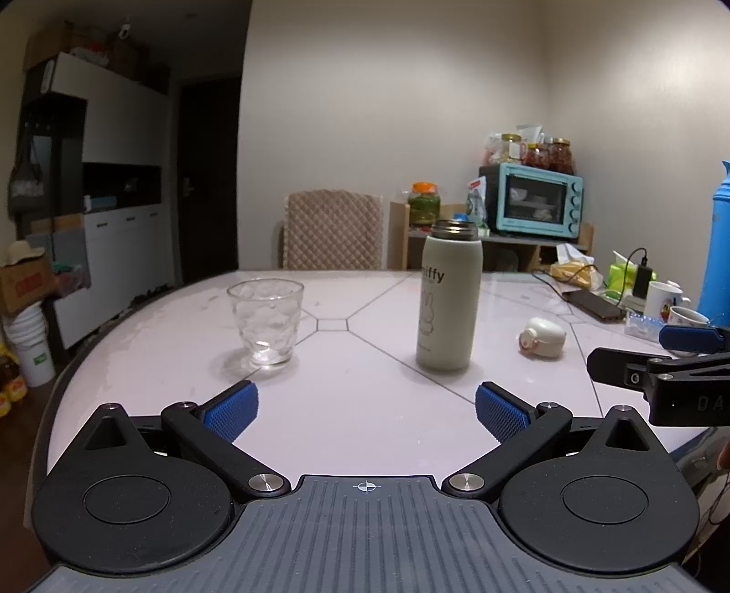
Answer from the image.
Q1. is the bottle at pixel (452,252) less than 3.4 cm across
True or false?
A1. false

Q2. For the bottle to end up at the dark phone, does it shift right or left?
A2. right

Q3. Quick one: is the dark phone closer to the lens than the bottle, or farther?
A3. farther

